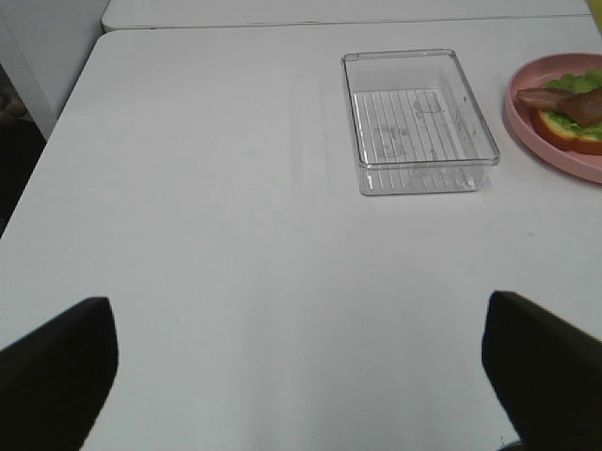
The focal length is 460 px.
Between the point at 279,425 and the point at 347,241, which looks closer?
the point at 279,425

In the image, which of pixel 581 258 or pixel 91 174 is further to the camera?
pixel 91 174

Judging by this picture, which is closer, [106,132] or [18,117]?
[106,132]

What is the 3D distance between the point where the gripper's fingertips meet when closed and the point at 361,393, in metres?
0.25

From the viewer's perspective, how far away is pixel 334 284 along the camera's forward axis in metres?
0.41

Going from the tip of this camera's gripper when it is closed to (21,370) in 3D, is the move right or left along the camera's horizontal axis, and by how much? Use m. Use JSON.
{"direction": "left", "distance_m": 0.049}

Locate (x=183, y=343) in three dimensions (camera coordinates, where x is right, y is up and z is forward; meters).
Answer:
(-0.092, -0.111, 0.372)

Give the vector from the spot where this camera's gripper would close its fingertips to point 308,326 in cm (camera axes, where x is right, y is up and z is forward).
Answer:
(0.7, -6.8, 25.9)

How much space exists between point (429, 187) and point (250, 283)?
20.4 centimetres

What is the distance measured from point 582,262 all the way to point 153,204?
405 millimetres

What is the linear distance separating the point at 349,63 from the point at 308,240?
240mm

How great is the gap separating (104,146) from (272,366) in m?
0.32

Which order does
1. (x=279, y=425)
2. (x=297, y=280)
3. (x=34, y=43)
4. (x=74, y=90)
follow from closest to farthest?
(x=279, y=425), (x=297, y=280), (x=34, y=43), (x=74, y=90)

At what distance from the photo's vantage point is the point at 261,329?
37.9 cm

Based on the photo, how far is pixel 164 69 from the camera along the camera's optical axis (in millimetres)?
619

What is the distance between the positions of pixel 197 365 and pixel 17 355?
291 mm

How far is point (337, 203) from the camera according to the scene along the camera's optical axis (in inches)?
18.34

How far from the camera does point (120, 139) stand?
53.0cm

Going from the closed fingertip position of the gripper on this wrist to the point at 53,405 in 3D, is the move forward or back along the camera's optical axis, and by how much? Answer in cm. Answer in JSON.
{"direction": "back", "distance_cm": 2.9}

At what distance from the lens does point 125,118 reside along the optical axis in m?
0.56

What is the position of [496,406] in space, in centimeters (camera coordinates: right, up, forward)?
(14.2, -14.6, 33.9)

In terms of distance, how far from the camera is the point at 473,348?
1.203 ft

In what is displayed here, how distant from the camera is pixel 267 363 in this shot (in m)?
0.36

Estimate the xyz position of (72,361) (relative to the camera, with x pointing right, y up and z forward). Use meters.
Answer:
(-0.048, -0.033, 0.099)

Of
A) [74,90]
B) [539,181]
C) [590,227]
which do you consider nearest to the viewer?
[590,227]

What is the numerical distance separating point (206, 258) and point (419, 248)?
196mm

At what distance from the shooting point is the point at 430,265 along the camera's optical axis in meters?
0.42
